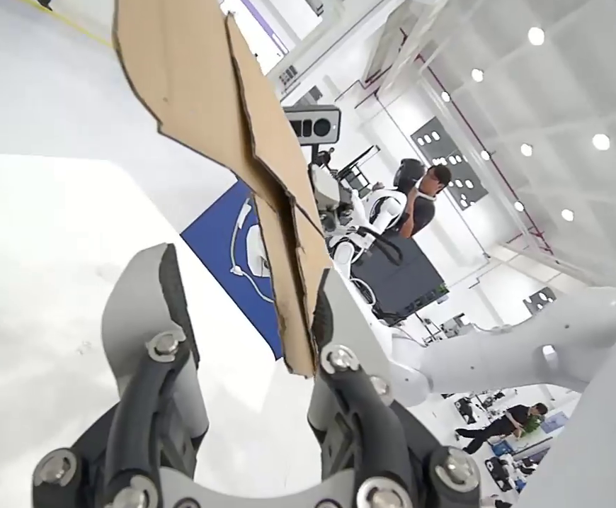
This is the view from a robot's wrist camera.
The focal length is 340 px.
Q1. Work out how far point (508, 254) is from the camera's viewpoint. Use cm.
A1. Somewhere near 777.9 cm.

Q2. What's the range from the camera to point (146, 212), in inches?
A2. 27.6 in or so.

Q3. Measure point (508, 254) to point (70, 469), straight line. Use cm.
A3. 883.1 cm or so.

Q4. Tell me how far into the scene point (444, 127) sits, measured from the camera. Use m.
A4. I'd estimate 8.306 m.

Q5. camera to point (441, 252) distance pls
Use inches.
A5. 312.7 in, roughly.

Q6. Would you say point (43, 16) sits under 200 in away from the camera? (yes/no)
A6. yes

